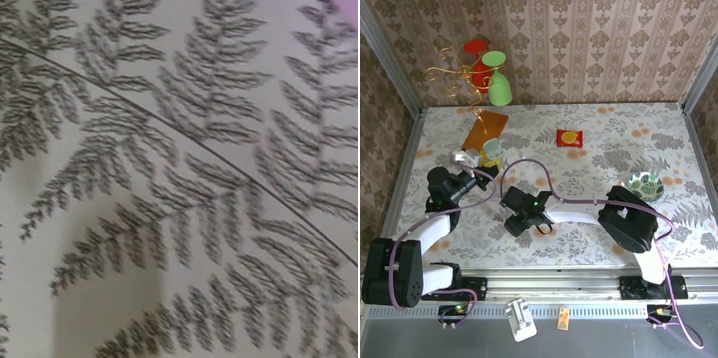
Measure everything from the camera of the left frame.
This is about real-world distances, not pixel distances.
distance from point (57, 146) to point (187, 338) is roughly 46 mm
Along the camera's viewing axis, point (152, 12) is 107 mm out.
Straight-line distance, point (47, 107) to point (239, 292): 53 mm.
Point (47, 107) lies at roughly 107 mm from the camera.
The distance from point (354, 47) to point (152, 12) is 41 mm.
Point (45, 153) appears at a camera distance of 107 mm.
